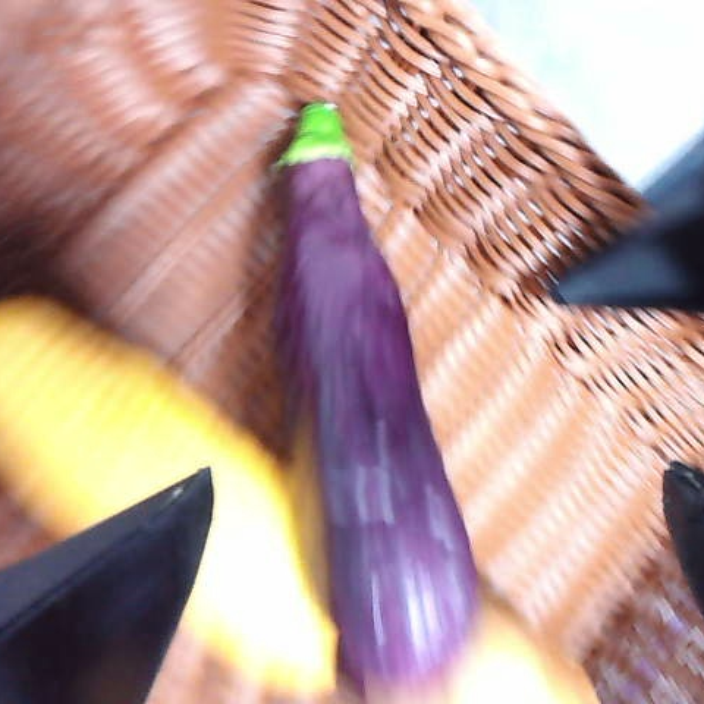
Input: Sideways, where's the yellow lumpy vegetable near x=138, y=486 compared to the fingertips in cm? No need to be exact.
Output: left by 8 centimeters
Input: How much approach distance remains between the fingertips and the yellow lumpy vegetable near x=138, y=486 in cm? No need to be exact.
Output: approx. 4 centimeters
